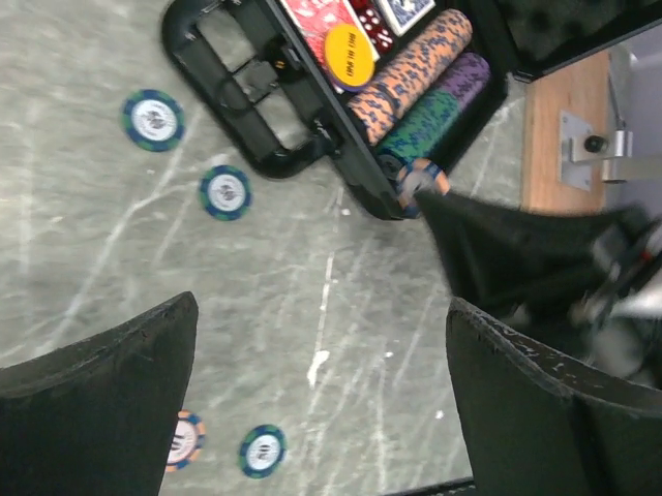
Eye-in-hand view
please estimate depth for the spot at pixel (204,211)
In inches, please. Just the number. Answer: 12.4
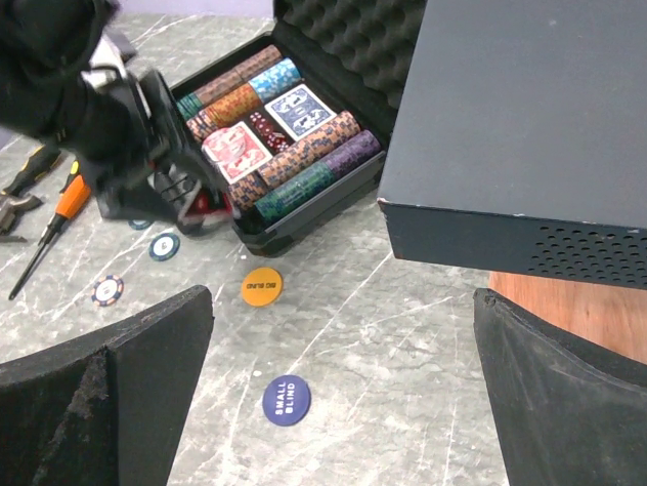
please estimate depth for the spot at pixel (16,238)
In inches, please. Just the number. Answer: 25.3
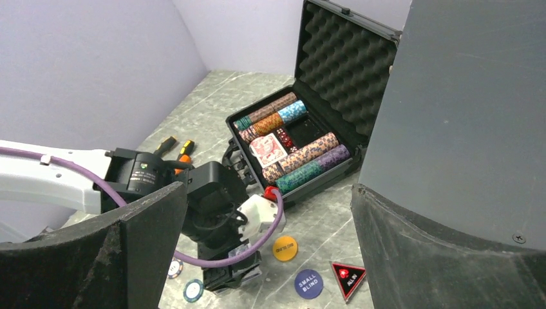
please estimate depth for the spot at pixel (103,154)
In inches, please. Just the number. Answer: 12.8
